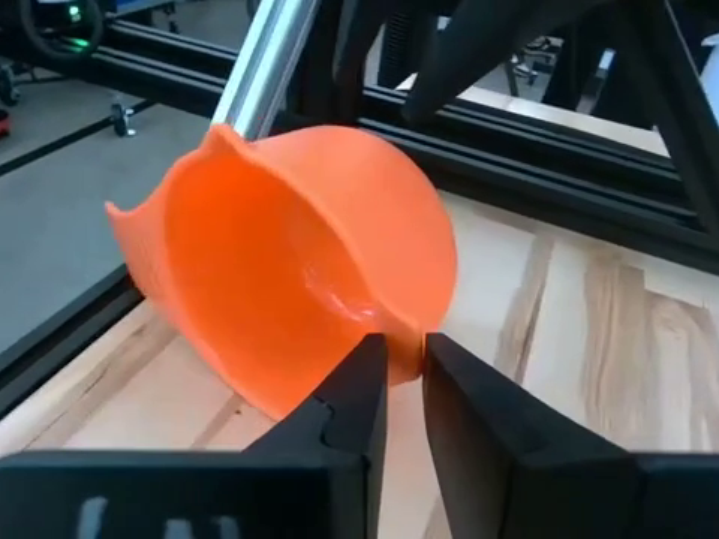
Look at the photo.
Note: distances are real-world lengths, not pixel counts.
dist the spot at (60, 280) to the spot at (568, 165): 121.6 cm.
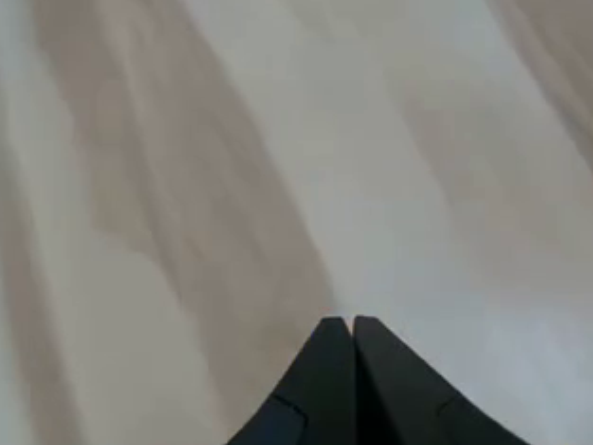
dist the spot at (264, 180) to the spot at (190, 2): 8.0 cm.
